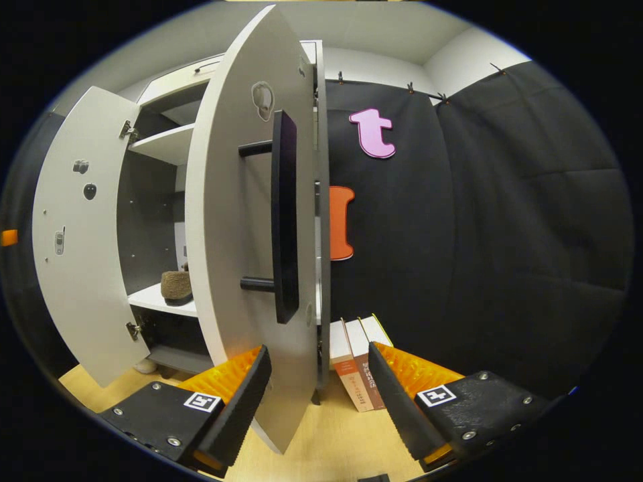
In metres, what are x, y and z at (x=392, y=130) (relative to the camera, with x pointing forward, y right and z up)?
(0.768, 0.306, 0.535)

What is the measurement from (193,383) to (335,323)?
0.428 metres

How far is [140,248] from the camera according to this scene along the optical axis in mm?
448

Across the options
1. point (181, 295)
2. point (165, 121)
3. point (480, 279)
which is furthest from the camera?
point (480, 279)

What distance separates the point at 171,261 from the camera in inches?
23.93

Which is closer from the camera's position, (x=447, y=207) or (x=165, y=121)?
(x=165, y=121)

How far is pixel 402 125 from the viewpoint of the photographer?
2.533ft

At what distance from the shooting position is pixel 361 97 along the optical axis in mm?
763

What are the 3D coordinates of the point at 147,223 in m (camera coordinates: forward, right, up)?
(0.479, -0.513, 0.062)

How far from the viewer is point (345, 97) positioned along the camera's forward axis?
29.77 inches

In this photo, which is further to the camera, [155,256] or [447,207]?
[447,207]

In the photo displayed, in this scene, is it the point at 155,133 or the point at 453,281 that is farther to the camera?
the point at 453,281

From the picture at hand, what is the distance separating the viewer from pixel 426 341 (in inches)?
30.62

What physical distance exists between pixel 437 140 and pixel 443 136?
6.7 cm

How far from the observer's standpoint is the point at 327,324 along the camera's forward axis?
34.7cm

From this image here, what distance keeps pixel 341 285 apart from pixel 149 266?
0.659 meters

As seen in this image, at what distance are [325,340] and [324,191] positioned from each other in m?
0.294

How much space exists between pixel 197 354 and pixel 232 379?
21.66 inches

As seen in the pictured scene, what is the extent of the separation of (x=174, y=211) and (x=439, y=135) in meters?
1.164

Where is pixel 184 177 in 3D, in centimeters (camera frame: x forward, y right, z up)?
(61.2, -47.9, 26.1)

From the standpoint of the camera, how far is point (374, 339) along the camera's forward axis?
37.7 centimetres

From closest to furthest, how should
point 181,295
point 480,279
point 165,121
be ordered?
point 181,295, point 165,121, point 480,279

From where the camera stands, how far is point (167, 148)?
0.423 m
